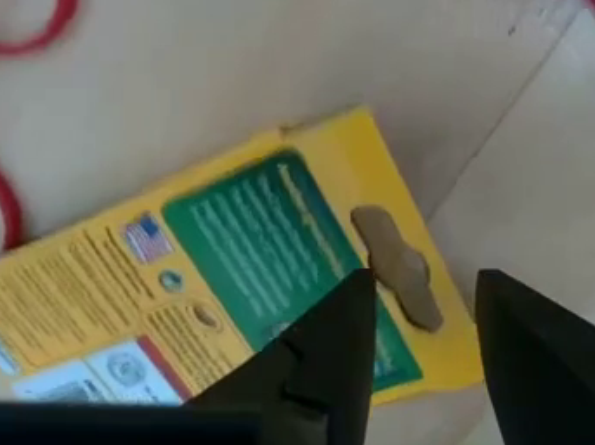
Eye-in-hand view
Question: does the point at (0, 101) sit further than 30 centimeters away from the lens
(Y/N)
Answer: N.

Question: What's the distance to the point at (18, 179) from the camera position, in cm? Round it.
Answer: 14 centimeters.

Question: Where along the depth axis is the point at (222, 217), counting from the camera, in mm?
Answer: 120 millimeters.

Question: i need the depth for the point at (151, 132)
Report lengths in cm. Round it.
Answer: 13 centimeters.

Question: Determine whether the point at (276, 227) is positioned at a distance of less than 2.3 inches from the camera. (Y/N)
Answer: N.

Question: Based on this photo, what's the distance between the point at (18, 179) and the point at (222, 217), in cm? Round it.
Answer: 5 centimeters.

